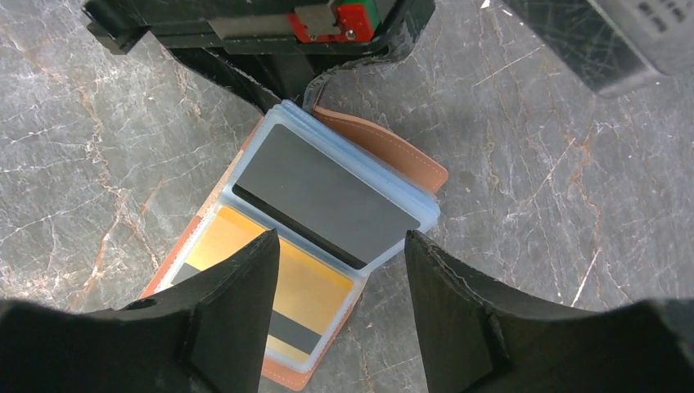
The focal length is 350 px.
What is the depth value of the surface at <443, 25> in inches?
8.8 inches
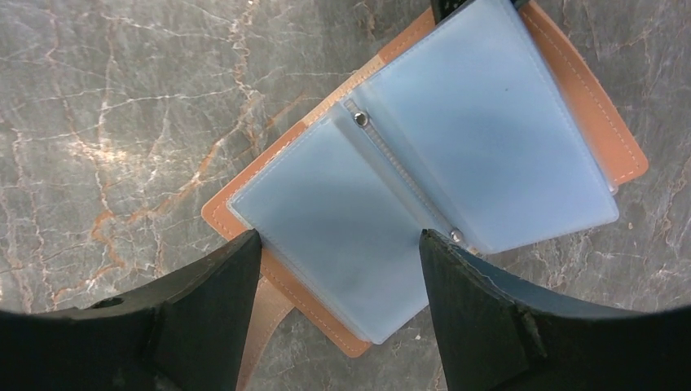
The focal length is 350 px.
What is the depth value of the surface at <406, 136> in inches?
5.4 inches
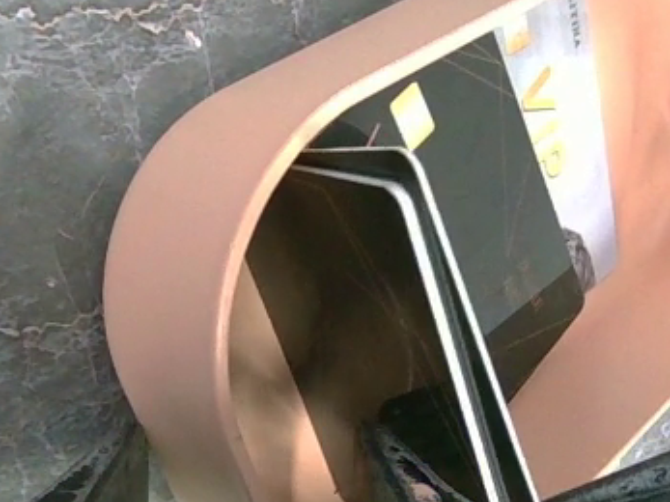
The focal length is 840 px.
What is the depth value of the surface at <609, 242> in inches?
9.3 inches
